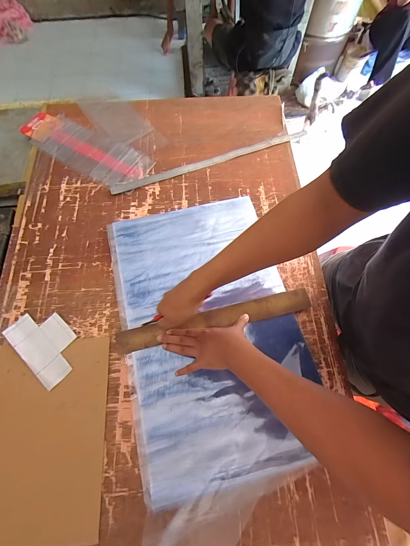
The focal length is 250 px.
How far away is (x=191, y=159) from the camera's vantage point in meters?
0.74

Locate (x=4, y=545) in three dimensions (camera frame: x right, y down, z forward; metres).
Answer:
(-0.341, 0.463, 0.421)

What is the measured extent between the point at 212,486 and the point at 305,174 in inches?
91.78

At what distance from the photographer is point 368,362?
0.45m

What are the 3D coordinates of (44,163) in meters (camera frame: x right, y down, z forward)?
(-0.474, -0.324, 0.730)

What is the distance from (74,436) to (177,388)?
214 millimetres

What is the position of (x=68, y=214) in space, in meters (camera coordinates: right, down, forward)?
(-0.366, -0.158, 0.665)

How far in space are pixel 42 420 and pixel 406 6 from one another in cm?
311.0

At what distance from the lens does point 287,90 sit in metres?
2.12

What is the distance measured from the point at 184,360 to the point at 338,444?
326 millimetres

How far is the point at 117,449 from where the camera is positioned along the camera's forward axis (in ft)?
1.55

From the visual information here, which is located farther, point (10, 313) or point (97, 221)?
point (97, 221)

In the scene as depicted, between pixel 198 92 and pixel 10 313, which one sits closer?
pixel 10 313

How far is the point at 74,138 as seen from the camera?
0.74 meters

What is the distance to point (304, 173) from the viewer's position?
2.19 m

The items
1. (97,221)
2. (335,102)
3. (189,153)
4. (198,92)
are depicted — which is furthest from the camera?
(198,92)

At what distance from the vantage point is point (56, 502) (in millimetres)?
440

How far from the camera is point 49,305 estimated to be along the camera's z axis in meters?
0.57

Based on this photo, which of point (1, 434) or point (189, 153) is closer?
point (1, 434)

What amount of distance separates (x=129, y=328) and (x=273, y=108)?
827 millimetres

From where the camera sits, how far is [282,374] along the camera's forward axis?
35.4cm

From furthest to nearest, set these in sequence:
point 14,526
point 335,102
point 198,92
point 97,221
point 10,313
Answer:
point 198,92 → point 335,102 → point 97,221 → point 10,313 → point 14,526

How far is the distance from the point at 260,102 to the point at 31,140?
0.74 metres
